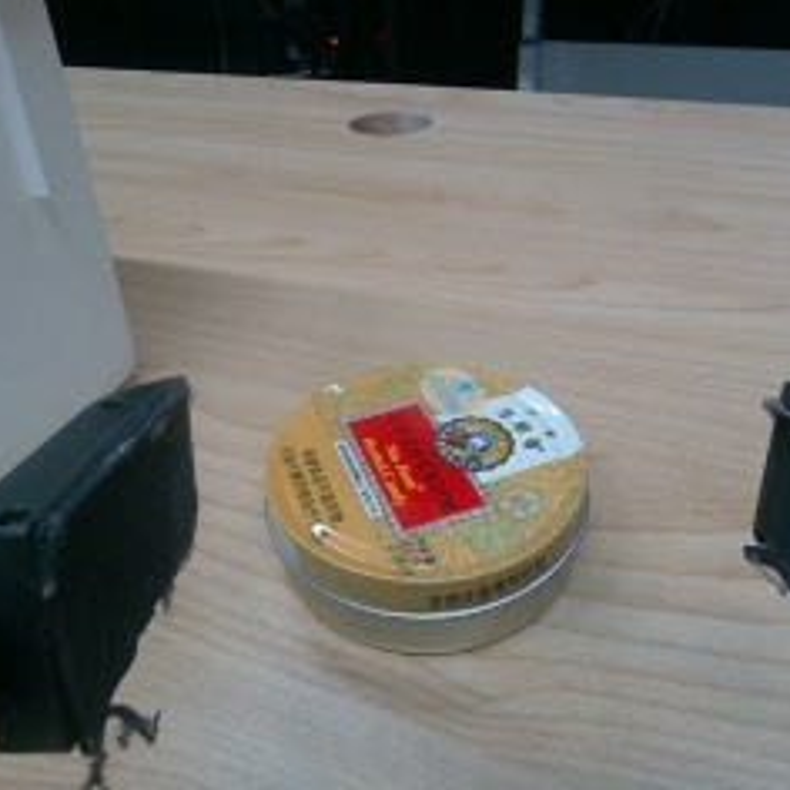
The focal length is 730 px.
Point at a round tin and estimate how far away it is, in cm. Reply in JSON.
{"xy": [426, 463], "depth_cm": 16.1}
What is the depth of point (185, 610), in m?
0.159
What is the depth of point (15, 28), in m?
0.150
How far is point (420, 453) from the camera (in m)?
0.163
